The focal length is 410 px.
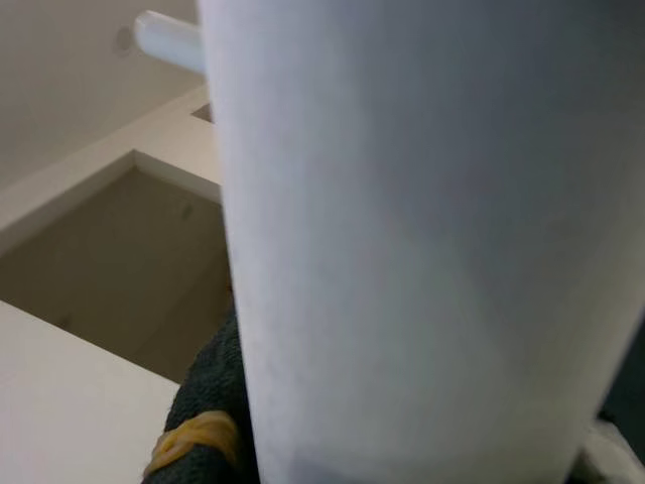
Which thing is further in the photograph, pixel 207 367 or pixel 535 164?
pixel 207 367

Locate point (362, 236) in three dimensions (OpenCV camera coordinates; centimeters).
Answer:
(0.5, 0.0, 5.8)

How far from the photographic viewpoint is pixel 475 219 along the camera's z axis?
51 millimetres

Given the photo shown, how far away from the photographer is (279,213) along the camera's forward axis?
6.2 cm

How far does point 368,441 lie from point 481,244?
3.5cm

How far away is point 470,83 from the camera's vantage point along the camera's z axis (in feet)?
0.153

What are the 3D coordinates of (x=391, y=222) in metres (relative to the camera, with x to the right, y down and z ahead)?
(0.009, -0.002, 0.055)

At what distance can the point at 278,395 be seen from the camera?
6.5cm

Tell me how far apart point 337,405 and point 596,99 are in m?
0.053

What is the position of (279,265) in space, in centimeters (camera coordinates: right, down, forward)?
(-0.7, 0.4, 6.1)

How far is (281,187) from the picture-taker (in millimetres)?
61

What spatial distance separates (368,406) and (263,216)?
33mm

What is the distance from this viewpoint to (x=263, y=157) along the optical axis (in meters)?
0.061

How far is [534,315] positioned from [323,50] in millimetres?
45

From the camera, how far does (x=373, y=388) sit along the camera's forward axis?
0.059 m

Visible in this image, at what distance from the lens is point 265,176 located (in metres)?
0.062

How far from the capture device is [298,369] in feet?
0.203
